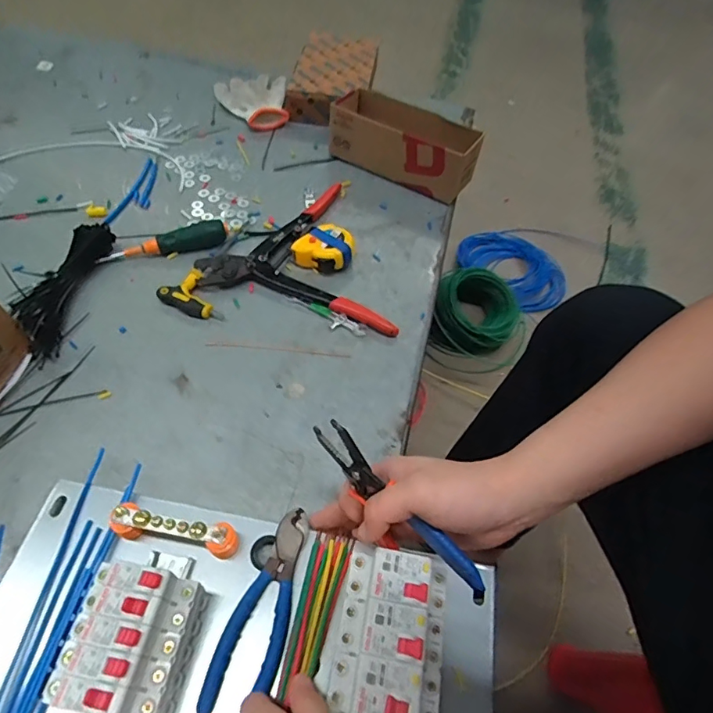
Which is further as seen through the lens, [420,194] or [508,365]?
[508,365]

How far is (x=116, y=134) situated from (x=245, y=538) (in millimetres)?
735

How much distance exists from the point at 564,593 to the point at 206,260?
0.80m

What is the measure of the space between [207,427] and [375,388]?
0.19 meters

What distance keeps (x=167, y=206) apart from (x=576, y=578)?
36.08 inches

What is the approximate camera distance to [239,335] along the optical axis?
593 mm

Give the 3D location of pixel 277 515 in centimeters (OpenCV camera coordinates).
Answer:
(-7.4, 15.1, 47.0)

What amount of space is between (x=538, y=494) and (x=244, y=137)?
0.77 m

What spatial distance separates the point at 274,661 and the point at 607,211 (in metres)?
1.74

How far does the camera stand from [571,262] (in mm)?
1497

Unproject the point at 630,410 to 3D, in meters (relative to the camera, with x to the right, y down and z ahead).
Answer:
(0.203, 0.040, 0.369)

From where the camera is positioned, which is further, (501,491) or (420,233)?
(420,233)

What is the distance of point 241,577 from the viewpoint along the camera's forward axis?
42.7 cm

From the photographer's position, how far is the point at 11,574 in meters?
0.41

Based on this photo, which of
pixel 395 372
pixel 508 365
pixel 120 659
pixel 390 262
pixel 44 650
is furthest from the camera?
pixel 508 365

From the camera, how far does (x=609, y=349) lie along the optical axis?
1.784 feet

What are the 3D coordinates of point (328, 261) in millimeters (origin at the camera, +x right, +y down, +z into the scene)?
(-37, -125, 656)

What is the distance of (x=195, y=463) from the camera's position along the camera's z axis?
0.49 meters

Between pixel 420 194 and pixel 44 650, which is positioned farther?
pixel 420 194

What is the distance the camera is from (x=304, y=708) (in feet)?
1.04

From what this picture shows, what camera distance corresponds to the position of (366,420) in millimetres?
539

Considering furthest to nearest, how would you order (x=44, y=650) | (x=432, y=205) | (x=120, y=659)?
(x=432, y=205), (x=44, y=650), (x=120, y=659)

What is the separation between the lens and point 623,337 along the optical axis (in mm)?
531
